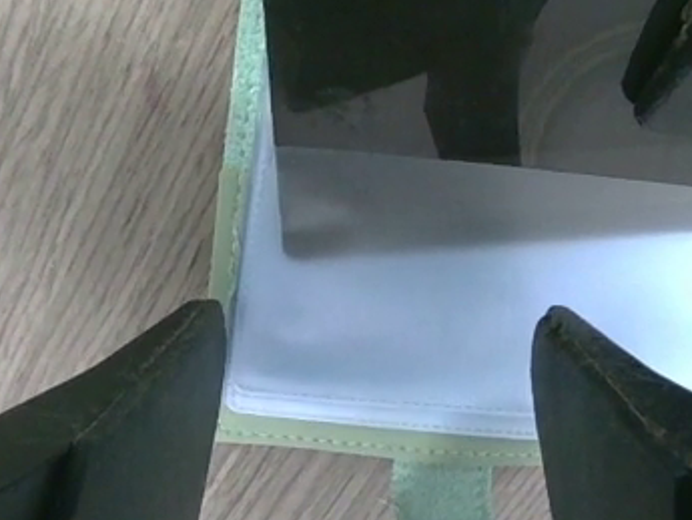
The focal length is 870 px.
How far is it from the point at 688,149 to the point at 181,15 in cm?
8.5

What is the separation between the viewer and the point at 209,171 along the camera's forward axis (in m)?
0.148

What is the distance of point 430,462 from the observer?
0.595 feet

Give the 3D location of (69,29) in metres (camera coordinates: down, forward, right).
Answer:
(-0.036, 0.134, -0.042)

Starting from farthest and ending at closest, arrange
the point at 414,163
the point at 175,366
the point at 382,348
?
the point at 382,348, the point at 414,163, the point at 175,366

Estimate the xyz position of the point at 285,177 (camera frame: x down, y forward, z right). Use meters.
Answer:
(-0.014, 0.143, -0.010)

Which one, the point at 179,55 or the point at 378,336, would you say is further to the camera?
the point at 378,336

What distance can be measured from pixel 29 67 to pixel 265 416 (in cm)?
7.8

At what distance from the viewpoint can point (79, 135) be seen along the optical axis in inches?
5.62

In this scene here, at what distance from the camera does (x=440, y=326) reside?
0.160 meters

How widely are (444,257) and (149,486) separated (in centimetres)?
6.7

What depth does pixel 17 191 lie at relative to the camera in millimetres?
147

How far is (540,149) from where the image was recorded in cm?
14.0

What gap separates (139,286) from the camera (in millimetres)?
158

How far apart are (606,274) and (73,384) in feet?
0.305

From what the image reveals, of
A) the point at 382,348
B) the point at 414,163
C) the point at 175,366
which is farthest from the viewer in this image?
the point at 382,348

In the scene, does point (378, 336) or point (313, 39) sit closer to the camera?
point (313, 39)

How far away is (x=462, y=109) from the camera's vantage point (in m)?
0.136

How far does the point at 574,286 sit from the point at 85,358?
0.091 m

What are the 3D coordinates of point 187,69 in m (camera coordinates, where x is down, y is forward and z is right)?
(-0.031, 0.139, -0.025)

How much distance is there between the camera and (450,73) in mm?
133

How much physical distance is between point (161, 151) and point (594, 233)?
0.075 metres

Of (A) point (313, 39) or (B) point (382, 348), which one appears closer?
(A) point (313, 39)
